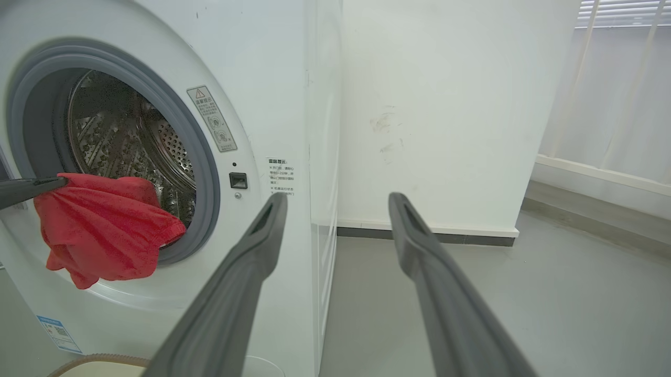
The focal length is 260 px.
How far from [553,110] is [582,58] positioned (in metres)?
0.245

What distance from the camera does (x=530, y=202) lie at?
125.5 centimetres

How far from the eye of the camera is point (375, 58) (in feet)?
2.652

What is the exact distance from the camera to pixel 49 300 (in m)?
0.475

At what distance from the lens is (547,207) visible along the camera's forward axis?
1205mm

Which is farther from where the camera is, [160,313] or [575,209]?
[575,209]

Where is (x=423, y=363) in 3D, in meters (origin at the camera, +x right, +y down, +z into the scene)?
(0.211, 0.419, 0.597)

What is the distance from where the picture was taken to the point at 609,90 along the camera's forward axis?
3.570 ft

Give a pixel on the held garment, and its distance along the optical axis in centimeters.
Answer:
(99, 230), 30.0 centimeters

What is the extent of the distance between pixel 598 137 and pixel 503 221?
736mm

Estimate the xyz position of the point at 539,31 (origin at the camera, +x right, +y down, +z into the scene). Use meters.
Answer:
(0.591, -0.444, 0.716)

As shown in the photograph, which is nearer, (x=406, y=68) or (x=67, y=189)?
(x=67, y=189)

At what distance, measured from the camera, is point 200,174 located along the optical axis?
0.344 m

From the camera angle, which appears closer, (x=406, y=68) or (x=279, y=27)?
(x=279, y=27)

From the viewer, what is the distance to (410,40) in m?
0.775

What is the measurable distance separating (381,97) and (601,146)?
1144 millimetres

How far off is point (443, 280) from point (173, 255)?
17.86 inches

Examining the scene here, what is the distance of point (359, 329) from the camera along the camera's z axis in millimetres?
679
